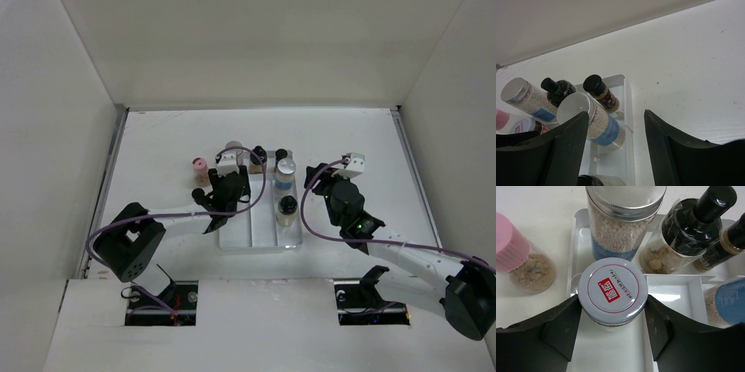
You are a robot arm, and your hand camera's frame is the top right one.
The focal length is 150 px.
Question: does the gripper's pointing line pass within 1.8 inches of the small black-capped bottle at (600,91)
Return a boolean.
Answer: false

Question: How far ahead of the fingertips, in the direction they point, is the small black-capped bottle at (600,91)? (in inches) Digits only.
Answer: 4.7

